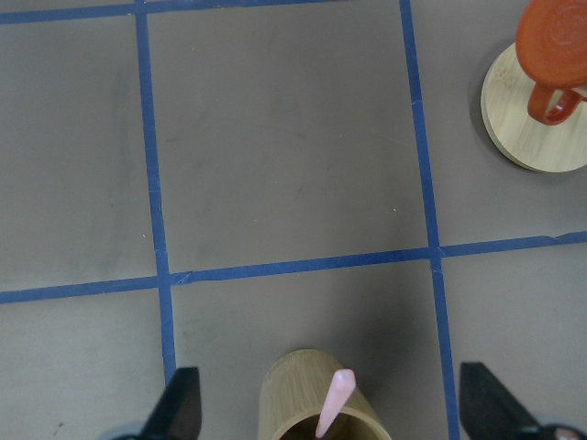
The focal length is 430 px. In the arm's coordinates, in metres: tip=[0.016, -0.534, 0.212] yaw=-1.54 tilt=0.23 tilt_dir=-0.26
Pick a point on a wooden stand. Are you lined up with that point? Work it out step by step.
Wooden stand: pixel (527, 128)
Where the gripper would land: (294, 312)
Offset right in the image ≈ 0.208 m
Offset up in the image ≈ 0.157 m
Image right, in the arm's axes = (cos(yaw), sin(yaw)) = (cos(-1.54), sin(-1.54)) = (0.031, -1.000)
Image up, in the arm's axes = (-sin(yaw), cos(yaw)) = (1.000, 0.031)
Move = offset right × image right + offset up × image up = 0.208 × (0.031, -1.000) + 0.157 × (1.000, 0.031) = (0.163, -0.203) m
New position = tip + move = (0.016, -0.534) + (0.163, -0.203) = (0.179, -0.737) m
Length of the move = √(0.163² + (-0.203)²) = 0.260 m
Lined up (within 0.02 m)? 0.260 ≥ 0.02, so no
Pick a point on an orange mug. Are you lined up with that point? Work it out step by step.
Orange mug: pixel (550, 38)
Where the gripper would land: (294, 312)
Offset right in the image ≈ 0.143 m
Offset up in the image ≈ 0.169 m
Image right, in the arm's axes = (cos(yaw), sin(yaw)) = (cos(-1.54), sin(-1.54)) = (0.031, -1.000)
Image up, in the arm's axes = (-sin(yaw), cos(yaw)) = (1.000, 0.031)
Move = offset right × image right + offset up × image up = 0.143 × (0.031, -1.000) + 0.169 × (1.000, 0.031) = (0.173, -0.138) m
New position = tip + move = (0.016, -0.534) + (0.173, -0.138) = (0.189, -0.672) m
Length of the move = √(0.173² + (-0.138)²) = 0.221 m
Lined up (within 0.02 m)? 0.221 ≥ 0.02, so no
